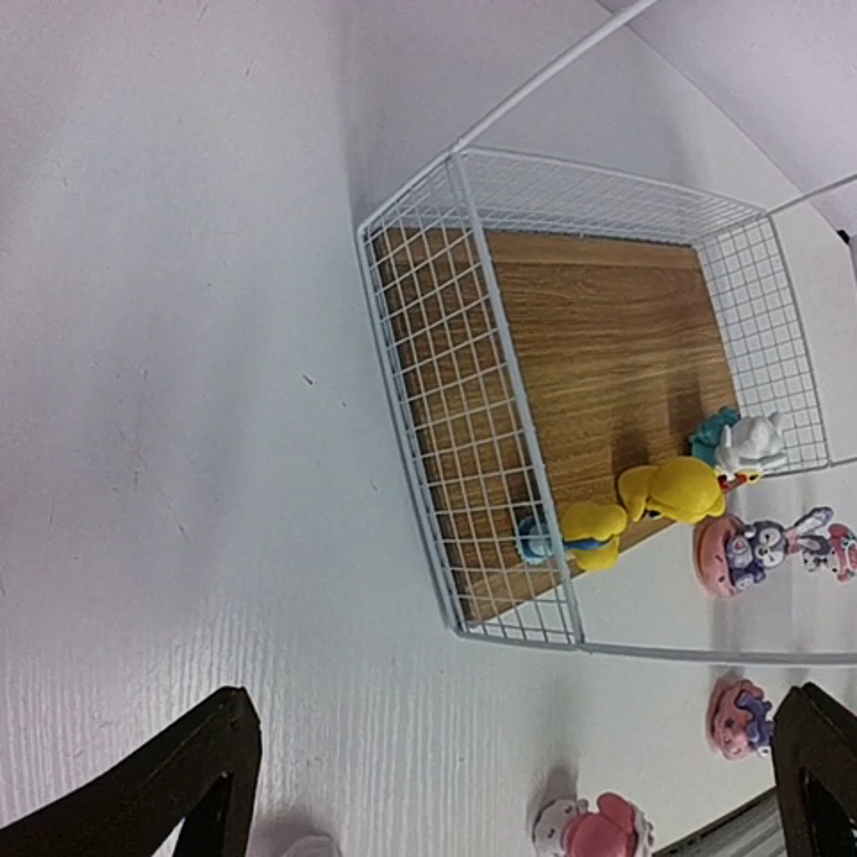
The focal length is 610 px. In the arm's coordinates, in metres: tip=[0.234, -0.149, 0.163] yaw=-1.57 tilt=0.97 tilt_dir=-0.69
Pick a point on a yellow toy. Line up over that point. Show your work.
Yellow toy: pixel (681, 490)
Spot straight below the gripper: (230, 629)
Offset right in the picture ≈ 0.213 m
Offset up in the picture ≈ 0.070 m
Picture right, in the arm's axes = (cos(yaw), sin(yaw)) = (cos(-1.57), sin(-1.57)) = (0.001, -1.000)
Picture up, in the arm's axes = (-sin(yaw), cos(yaw)) = (1.000, 0.001)
Move = offset right · picture right + offset up · picture up = 0.213 · (0.001, -1.000) + 0.070 · (1.000, 0.001) = (0.070, -0.213) m
Goal = tip + move = (0.234, -0.149) + (0.070, -0.213) = (0.304, -0.362) m
Distance to move = √(0.070² + (-0.213)²) = 0.224 m
Lined up before the move (within 0.02 m)? 0.224 ≥ 0.02, so no
